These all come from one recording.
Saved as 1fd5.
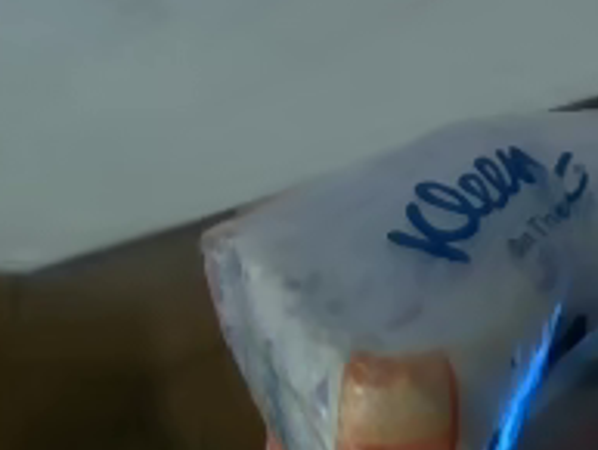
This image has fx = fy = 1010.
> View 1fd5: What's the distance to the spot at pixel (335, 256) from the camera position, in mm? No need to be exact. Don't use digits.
eighty-seven millimetres
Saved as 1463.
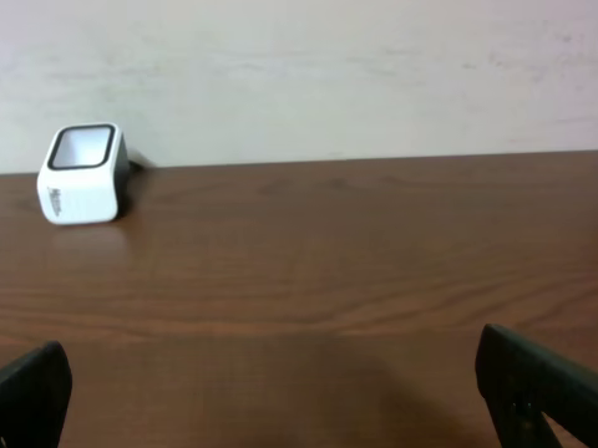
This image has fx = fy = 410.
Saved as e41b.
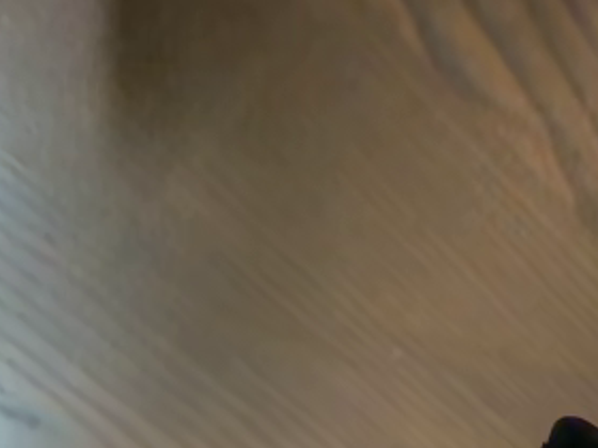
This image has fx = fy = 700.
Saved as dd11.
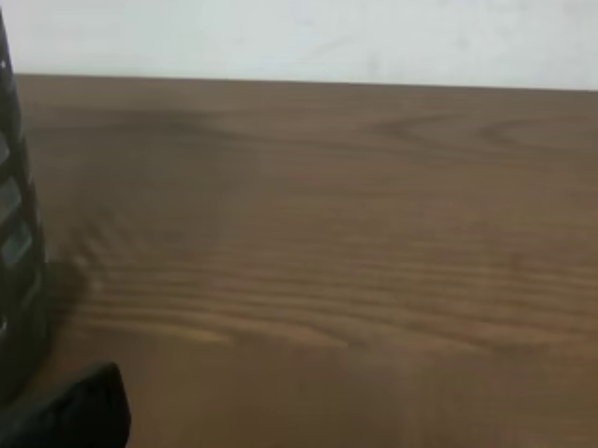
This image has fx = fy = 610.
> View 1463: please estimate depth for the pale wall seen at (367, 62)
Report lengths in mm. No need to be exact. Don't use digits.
five hundred forty-eight millimetres
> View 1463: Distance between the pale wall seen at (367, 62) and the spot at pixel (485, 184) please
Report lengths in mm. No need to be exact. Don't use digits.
two hundred twenty-three millimetres
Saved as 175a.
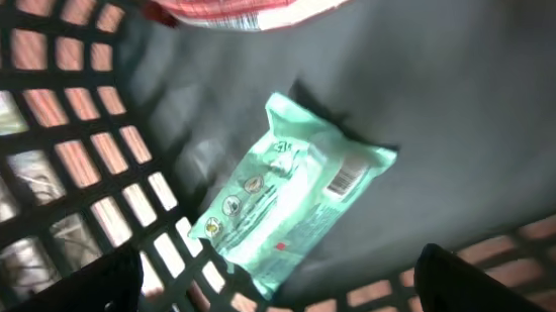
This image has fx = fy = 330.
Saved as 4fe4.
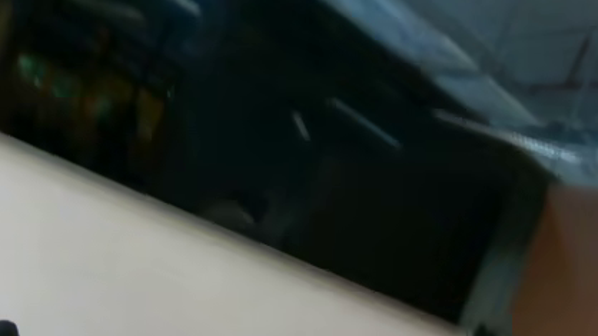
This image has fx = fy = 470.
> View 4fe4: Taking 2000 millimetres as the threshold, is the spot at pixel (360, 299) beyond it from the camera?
no
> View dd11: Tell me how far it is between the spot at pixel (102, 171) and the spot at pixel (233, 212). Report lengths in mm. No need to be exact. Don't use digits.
one hundred twenty-six millimetres
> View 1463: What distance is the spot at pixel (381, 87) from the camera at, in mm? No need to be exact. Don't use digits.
five hundred sixty-seven millimetres
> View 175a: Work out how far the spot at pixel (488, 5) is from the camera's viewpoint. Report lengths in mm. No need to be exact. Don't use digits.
one hundred eighty-one millimetres
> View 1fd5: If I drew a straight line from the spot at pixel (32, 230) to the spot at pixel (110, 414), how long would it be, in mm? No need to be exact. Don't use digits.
one hundred twenty-five millimetres
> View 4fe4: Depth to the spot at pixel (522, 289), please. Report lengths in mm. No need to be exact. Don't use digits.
one thousand sixty-four millimetres
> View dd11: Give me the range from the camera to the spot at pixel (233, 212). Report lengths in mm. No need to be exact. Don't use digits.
four hundred thirty-eight millimetres
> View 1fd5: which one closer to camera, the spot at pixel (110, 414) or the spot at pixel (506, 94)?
the spot at pixel (506, 94)
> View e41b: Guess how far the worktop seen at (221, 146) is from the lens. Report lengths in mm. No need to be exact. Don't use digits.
two hundred twenty-seven millimetres
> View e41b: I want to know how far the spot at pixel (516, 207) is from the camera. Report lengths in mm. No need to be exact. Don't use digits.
two hundred sixty-nine millimetres
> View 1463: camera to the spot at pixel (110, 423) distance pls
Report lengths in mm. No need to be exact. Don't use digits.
two hundred forty-nine millimetres
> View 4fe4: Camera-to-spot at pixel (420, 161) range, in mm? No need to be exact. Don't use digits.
one thousand thirty-three millimetres
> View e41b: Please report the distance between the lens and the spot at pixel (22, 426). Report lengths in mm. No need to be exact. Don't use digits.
two hundred thirty-four millimetres
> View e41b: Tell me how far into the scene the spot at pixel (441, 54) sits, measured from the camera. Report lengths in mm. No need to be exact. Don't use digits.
two hundred forty-two millimetres
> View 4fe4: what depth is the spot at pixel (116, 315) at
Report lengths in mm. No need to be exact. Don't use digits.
six hundred seventeen millimetres
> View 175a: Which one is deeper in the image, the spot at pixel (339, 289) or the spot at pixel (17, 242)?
the spot at pixel (339, 289)
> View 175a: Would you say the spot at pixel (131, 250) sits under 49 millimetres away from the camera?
no
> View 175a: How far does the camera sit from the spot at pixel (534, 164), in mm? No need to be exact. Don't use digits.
one hundred ninety-one millimetres
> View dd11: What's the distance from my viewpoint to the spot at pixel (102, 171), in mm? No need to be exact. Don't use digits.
five hundred millimetres
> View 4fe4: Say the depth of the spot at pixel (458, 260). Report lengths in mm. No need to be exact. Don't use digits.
one thousand one hundred twenty-six millimetres
